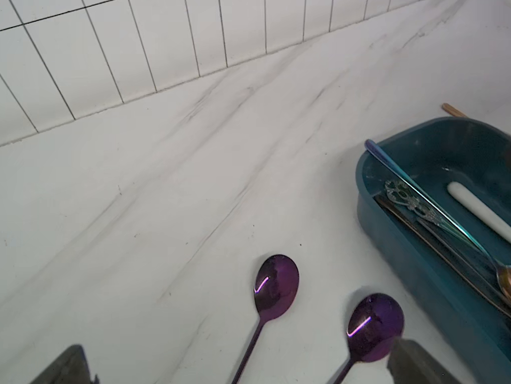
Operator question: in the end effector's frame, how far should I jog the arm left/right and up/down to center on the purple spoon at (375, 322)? 4.5 in right / 5.5 in down
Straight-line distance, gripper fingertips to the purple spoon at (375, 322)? About 8.7 in
